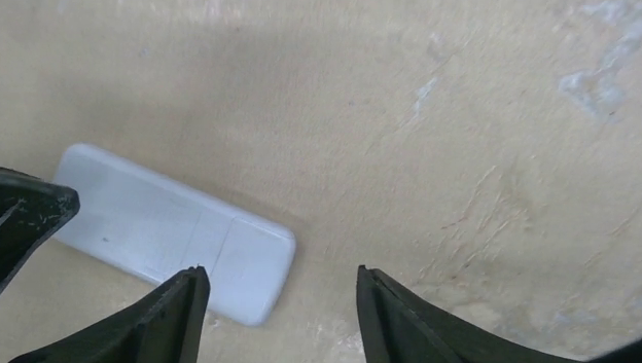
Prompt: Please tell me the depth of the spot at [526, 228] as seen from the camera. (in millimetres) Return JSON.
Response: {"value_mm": 231}

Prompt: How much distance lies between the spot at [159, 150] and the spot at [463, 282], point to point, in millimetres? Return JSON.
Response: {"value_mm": 175}

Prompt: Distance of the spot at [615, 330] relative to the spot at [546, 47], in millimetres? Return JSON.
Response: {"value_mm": 144}

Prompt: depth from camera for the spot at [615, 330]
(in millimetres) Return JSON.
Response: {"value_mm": 229}

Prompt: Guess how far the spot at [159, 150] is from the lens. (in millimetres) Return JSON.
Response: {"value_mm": 241}

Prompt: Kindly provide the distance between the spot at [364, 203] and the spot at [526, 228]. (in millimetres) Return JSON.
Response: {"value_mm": 81}

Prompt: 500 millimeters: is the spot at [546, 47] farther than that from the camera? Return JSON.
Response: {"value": false}

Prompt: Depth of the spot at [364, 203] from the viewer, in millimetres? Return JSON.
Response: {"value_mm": 235}

